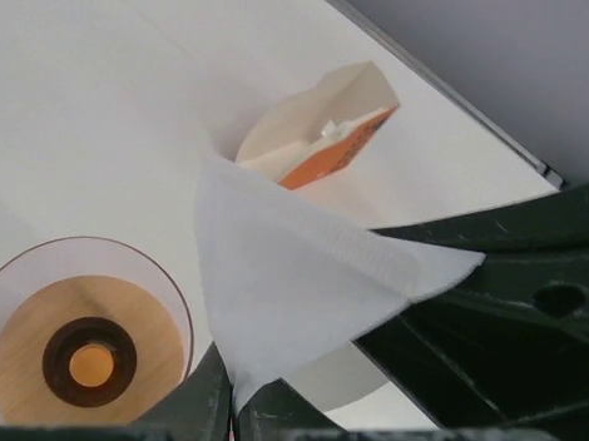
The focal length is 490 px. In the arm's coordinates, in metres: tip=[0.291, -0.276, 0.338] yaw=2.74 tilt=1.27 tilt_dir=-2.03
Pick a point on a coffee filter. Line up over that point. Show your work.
Coffee filter: at (300, 268)
Where the gripper would land: (235, 342)
Offset right in the image ≈ 0.013 m
Offset up in the image ≈ 0.015 m
Image right, in the arm's axes = (cos(yaw), sin(yaw)) = (cos(2.74), sin(2.74)) = (-0.920, 0.391)
Image up, in the arm's axes = (-sin(yaw), cos(yaw)) = (-0.391, -0.920)
Move = offset right × image right + offset up × image up = 0.013 × (-0.920, 0.391) + 0.015 × (-0.391, -0.920) = (-0.018, -0.009) m
New position = tip + move = (0.291, -0.276) + (-0.018, -0.009) = (0.273, -0.285) m
Length of the move = √((-0.018)² + (-0.009)²) = 0.02012 m
Lined up before the move (within 0.02 m)? 0.02012 ≥ 0.02, so no
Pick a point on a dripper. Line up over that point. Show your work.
Dripper: at (80, 335)
Where the gripper would land: (235, 342)
Offset right in the image ≈ -0.070 m
Offset up in the image ≈ 0.051 m
Image right, in the arm's axes = (cos(yaw), sin(yaw)) = (cos(2.74), sin(2.74)) = (-0.920, 0.391)
Image up, in the arm's axes = (-sin(yaw), cos(yaw)) = (-0.391, -0.920)
Move = offset right × image right + offset up × image up = -0.070 × (-0.920, 0.391) + 0.051 × (-0.391, -0.920) = (0.044, -0.074) m
New position = tip + move = (0.291, -0.276) + (0.044, -0.074) = (0.335, -0.350) m
Length of the move = √(0.044² + (-0.074)²) = 0.086 m
Lined up before the move (within 0.02 m)? 0.086 ≥ 0.02, so no
